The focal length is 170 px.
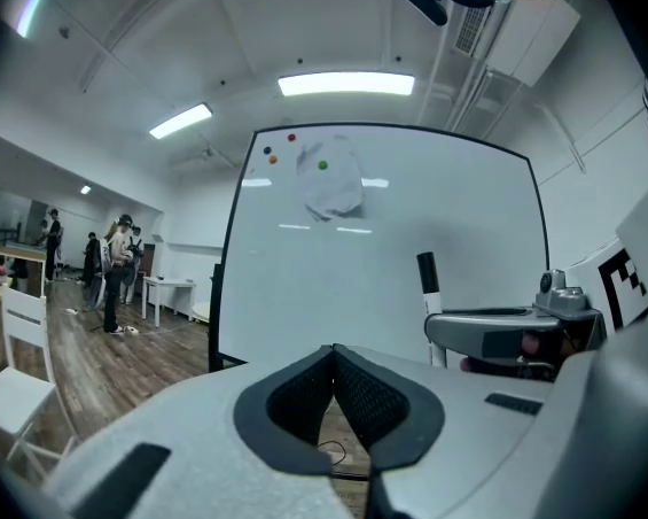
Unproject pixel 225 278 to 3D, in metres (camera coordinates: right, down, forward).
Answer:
(-0.340, 0.066, 0.550)

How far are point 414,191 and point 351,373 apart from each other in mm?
547

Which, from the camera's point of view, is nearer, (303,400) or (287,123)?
(303,400)

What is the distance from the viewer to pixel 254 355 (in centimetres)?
50.0

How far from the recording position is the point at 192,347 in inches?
74.57

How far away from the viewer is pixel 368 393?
0.225ft

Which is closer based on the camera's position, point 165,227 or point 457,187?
point 457,187

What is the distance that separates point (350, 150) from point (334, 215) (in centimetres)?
22.0

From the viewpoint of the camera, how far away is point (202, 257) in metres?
2.889

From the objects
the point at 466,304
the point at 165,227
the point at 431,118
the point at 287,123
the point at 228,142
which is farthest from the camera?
the point at 165,227

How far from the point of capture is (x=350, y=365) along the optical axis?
86 mm

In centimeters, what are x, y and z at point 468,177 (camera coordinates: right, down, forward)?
(48.7, -27.8, 45.0)

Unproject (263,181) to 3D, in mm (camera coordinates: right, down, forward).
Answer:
(-218, -277, 571)

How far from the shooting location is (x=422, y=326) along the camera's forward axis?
0.427m

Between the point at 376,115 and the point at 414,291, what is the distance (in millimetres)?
2359

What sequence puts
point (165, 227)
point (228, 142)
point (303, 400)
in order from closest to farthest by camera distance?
1. point (303, 400)
2. point (228, 142)
3. point (165, 227)

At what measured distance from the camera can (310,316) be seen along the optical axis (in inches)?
19.13

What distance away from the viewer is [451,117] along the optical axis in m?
1.390

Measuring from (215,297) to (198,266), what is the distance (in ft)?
10.097

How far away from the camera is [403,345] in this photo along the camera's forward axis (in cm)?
43.1

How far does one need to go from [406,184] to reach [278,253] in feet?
1.495

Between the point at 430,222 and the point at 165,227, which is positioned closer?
the point at 430,222

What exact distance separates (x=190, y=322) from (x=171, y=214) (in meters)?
2.363
